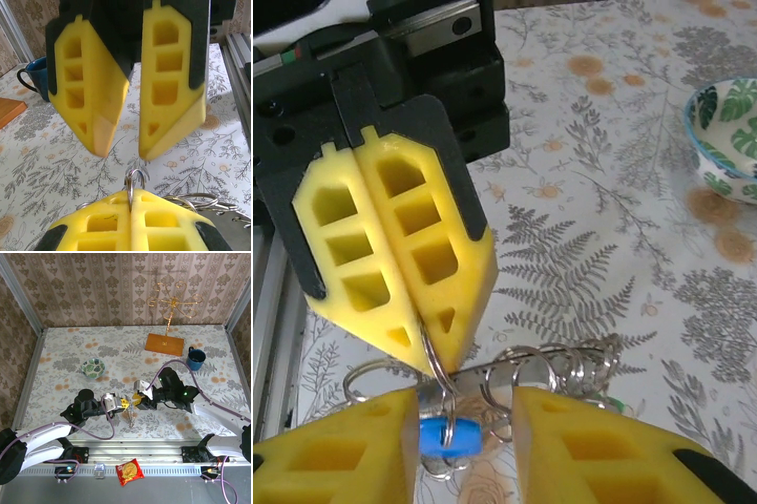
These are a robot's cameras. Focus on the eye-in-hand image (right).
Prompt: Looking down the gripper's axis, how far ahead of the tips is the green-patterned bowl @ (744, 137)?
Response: Depth-wise, along the approach, the green-patterned bowl @ (744, 137) lies in front of the fingers by 28.6 centimeters.

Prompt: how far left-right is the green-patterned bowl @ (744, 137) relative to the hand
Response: The lateral move that lines the hand up with the green-patterned bowl @ (744, 137) is 24.4 centimeters right.

